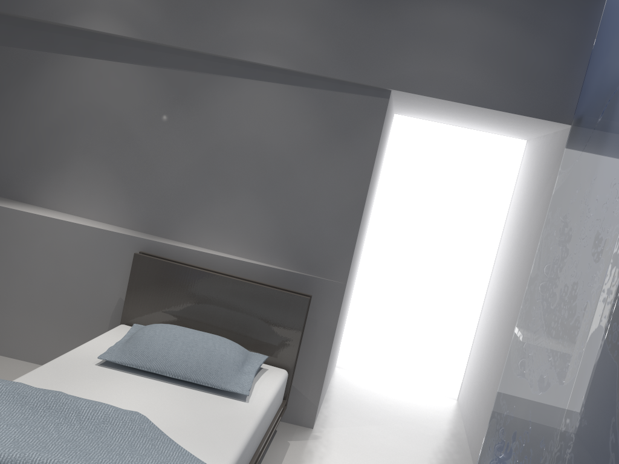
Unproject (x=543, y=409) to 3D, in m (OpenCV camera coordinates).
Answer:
(0.95, 0.73, 2.18)

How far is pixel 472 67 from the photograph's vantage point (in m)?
2.81

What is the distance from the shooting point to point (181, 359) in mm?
2478

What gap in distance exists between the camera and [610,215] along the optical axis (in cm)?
197

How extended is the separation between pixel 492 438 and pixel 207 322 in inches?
64.7

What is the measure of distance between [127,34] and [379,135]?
1.54 metres

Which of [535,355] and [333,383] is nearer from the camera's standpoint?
[535,355]

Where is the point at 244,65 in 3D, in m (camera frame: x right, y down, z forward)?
(-0.37, -0.94, 3.03)

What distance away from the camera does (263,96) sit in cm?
303

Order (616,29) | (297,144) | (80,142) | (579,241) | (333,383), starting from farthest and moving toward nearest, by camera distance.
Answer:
(333,383) > (80,142) > (297,144) > (616,29) > (579,241)

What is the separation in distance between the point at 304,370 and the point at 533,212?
1.64m

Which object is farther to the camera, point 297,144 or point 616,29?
point 297,144

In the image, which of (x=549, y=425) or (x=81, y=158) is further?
(x=81, y=158)

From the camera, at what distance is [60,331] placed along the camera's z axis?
3.19m

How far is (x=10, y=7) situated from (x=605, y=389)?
11.6ft

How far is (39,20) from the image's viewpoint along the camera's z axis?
316cm

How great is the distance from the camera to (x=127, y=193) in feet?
10.6

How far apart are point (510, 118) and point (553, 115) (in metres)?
0.26

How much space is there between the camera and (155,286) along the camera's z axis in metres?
3.01

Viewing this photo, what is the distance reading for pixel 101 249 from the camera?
3.11 meters

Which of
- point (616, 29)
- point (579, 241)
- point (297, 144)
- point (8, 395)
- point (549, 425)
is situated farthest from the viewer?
point (297, 144)

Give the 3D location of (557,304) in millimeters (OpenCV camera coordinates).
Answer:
(1071, 313, 2320)

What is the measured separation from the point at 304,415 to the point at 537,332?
1.42m
